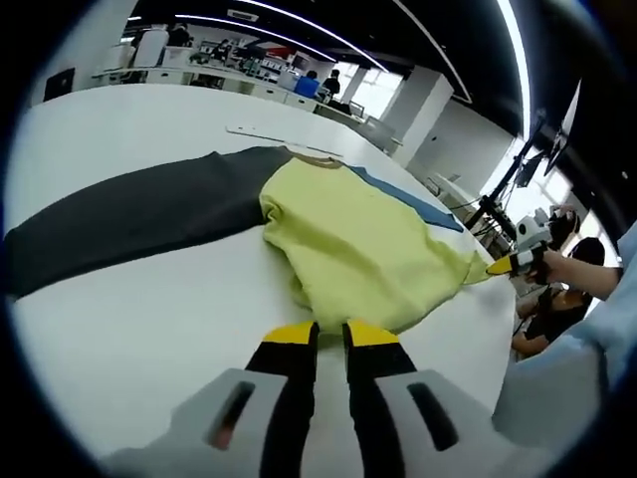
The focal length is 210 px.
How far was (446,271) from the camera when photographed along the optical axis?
0.27 m

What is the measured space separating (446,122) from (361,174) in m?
5.21

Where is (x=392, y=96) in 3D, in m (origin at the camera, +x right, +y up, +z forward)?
(1.646, 3.543, 4.395)

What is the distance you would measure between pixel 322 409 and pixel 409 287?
141mm

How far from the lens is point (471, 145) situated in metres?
3.69

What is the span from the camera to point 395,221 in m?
0.32

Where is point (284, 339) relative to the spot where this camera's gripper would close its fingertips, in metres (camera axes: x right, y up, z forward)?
(-0.018, 0.001, -0.037)

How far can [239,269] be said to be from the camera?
141 mm

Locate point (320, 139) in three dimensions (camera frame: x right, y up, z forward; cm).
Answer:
(-2.2, 25.9, 54.2)

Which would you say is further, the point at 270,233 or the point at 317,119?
the point at 317,119

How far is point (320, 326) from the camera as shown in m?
0.12

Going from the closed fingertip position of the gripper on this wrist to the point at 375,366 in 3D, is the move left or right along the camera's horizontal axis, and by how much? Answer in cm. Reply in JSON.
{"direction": "right", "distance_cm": 2.1}

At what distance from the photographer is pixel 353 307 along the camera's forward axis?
140 millimetres

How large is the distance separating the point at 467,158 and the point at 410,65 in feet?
8.45

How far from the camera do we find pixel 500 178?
10.835 feet

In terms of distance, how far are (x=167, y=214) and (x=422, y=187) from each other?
31.30 inches

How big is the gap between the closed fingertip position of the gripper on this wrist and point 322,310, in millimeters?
3

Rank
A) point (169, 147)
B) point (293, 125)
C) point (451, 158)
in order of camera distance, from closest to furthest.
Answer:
point (169, 147) < point (293, 125) < point (451, 158)

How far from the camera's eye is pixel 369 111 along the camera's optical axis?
4.88 m

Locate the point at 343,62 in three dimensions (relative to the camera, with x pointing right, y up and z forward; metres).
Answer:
(0.499, 5.677, 5.238)

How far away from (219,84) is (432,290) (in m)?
4.91

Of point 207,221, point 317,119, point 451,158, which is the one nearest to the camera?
point 207,221

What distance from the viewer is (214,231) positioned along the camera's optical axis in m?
0.15

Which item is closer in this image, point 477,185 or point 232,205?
point 232,205

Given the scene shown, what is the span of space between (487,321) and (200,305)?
374 millimetres

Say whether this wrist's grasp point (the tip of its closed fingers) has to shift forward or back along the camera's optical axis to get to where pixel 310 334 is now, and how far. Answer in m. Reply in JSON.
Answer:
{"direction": "back", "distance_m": 0.031}
